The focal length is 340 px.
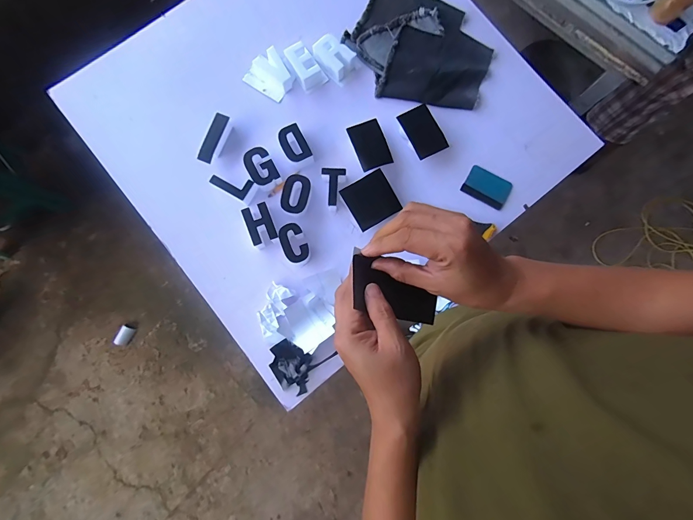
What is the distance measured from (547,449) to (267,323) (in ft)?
1.78

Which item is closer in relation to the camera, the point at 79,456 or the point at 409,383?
the point at 409,383

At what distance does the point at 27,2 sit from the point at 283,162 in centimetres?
141.7

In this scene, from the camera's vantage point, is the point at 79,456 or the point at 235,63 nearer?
the point at 235,63

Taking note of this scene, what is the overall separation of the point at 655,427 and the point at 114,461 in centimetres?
170.9

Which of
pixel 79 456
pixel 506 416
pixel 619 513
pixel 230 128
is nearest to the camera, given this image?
pixel 619 513

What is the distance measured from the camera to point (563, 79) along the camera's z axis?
1.31 meters

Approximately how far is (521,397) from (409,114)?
2.033 ft

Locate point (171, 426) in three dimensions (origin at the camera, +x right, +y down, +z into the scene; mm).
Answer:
(-696, 661, 1357)

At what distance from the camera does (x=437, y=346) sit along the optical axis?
18.27 inches

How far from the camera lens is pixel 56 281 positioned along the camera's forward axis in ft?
4.81

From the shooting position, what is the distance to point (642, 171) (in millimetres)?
1543

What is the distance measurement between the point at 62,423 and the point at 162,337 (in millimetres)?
497

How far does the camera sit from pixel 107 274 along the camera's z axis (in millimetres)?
1471

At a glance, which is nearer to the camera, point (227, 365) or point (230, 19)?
point (230, 19)

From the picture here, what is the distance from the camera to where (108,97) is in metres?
0.80

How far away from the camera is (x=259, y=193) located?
2.467 ft

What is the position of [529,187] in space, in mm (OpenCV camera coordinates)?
(410, -162, 765)

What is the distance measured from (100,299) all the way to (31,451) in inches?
24.75

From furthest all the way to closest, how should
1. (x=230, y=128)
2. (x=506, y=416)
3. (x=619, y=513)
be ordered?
(x=230, y=128)
(x=506, y=416)
(x=619, y=513)

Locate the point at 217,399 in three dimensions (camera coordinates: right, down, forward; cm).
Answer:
(-52.4, 56.7, 138.2)

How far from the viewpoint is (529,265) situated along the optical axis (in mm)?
342

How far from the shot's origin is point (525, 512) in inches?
8.82
